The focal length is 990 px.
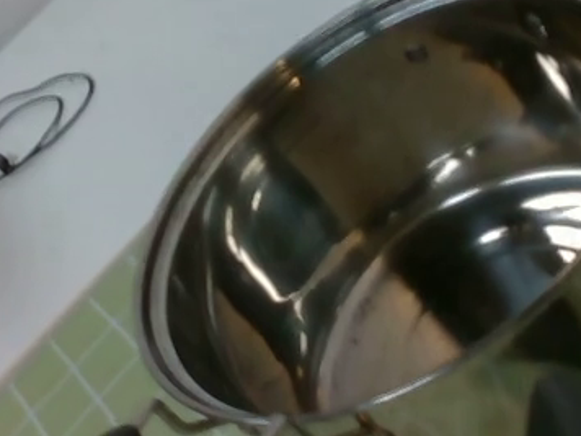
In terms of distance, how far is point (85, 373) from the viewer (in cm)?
65.3

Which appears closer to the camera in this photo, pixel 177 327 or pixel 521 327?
pixel 521 327

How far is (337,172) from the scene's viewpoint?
0.498 meters

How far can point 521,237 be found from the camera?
1.584 feet

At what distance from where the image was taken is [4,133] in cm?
102.7

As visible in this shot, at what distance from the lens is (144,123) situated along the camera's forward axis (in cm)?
84.4

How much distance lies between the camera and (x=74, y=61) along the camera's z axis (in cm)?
104.3

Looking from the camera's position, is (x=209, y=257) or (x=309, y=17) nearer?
(x=209, y=257)

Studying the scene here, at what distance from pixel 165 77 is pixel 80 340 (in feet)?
0.960

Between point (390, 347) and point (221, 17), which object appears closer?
point (390, 347)

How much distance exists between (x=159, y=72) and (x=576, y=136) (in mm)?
511

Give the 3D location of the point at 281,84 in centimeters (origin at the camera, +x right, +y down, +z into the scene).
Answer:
(-0.4, -6.5, 48.1)

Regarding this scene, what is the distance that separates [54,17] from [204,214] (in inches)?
31.08

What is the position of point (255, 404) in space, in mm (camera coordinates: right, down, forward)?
(-15, 79, 424)

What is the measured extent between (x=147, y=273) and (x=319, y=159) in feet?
0.368

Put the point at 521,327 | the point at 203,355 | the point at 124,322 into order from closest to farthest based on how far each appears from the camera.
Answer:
the point at 521,327 → the point at 203,355 → the point at 124,322

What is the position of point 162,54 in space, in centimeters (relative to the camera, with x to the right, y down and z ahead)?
(-12.0, -15.3, 91.8)

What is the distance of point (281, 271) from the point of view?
19.05 inches

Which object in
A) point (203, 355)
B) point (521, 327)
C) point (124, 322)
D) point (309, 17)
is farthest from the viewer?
point (309, 17)

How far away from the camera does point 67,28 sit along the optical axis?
1122mm

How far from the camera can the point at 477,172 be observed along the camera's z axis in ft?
1.622

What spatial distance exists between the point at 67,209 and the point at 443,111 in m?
0.427

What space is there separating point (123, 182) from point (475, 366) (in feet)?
1.756
